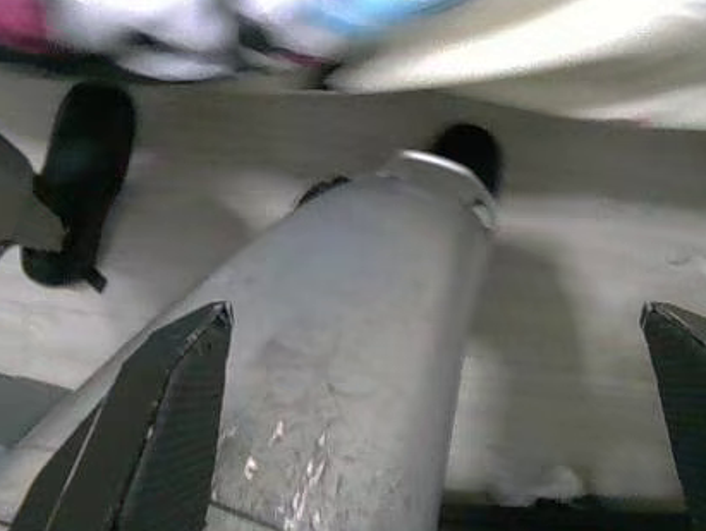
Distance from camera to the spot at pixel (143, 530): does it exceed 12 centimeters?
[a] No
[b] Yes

a

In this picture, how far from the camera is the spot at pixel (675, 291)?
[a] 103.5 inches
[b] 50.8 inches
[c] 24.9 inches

c

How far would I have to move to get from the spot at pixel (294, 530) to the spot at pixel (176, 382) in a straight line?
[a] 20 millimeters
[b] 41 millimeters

b

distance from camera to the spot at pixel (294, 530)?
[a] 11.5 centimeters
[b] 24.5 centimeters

a

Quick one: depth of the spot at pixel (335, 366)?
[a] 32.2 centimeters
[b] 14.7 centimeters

b

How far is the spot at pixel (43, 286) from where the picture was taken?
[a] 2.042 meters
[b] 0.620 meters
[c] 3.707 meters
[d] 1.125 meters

b

